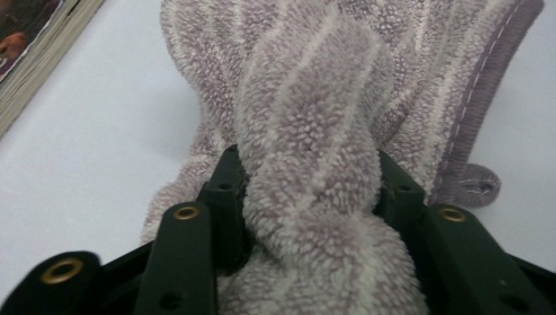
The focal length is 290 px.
Seen from the camera, of point (80, 247) and point (277, 236) the further one is point (80, 247).
In this image, the depth of point (85, 85) is roughly 14.4 centimetres.
The distance from the camera to point (265, 166) is 7.4 centimetres.
Point (434, 222) sits 6.5 centimetres from the camera.
Point (277, 236) and point (186, 150) sit about 7.6 centimetres from each other.
In camera coordinates, point (518, 251) has a depth of 10.1 centimetres.
The estimated depth of point (186, 150) from the camera is 12.5 centimetres.
